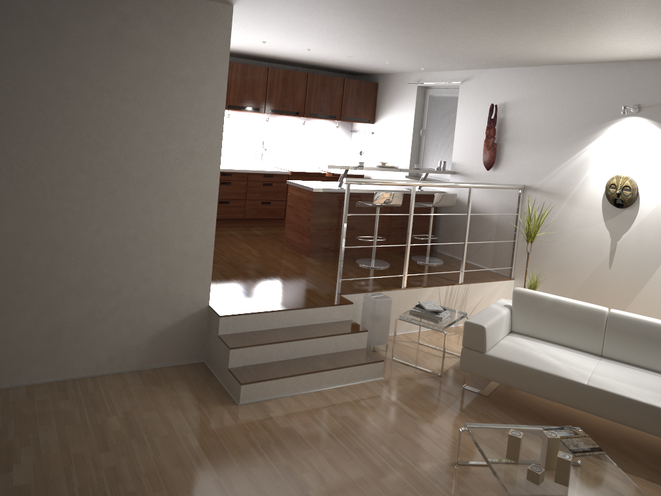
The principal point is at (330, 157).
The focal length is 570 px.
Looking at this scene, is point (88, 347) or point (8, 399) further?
point (88, 347)

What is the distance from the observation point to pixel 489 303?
6.11 m

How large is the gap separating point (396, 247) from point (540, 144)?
2128mm

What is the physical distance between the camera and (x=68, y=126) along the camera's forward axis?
12.6 feet

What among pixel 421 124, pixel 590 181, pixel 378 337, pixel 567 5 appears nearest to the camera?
pixel 567 5

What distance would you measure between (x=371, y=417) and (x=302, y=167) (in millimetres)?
5062

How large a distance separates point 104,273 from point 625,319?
3875 mm

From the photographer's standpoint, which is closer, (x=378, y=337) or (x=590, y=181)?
(x=378, y=337)

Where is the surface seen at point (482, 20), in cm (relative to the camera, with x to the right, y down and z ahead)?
(109, -98, 406)

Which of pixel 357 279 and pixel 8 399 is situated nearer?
pixel 8 399

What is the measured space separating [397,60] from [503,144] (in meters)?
1.58

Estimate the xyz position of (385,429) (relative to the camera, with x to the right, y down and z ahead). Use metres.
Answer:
(0.36, 1.79, 3.71)

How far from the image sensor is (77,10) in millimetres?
3801

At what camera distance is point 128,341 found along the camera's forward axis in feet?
13.7

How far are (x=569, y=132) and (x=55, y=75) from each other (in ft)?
15.5

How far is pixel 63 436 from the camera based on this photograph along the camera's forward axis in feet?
10.9

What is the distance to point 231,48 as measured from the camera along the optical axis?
7.11 metres

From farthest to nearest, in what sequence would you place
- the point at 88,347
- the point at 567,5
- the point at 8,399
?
the point at 88,347 → the point at 8,399 → the point at 567,5

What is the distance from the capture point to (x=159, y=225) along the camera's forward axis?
166 inches

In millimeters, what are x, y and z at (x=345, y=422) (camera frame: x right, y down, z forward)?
(96, 1761, 3755)

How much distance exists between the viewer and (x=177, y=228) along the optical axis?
4289 mm

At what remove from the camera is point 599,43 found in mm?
4515

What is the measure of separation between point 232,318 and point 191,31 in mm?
2187
